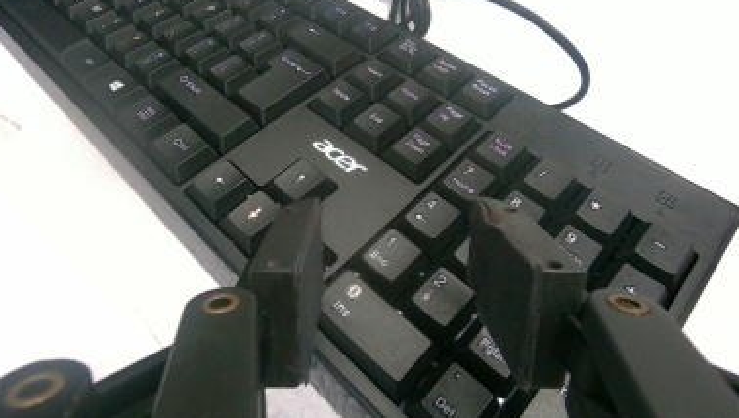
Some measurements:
Pixel 304,102 appears at a camera distance of 16.7 cm.
In this image, the depth of pixel 67,67 is roughly 17.8 cm.
The z-distance from the camera to pixel 16,174 is 16.5 cm.
The vector from pixel 304,102 to pixel 16,174 has a length of 11.9 cm.
Comparing how far pixel 83,350 and pixel 603,305 are from the camera, the nearer is pixel 603,305.
The estimated depth of pixel 120,143 from the camera is 15.7 cm.
Along the camera's viewing axis, pixel 599,49 is 22.4 cm out.
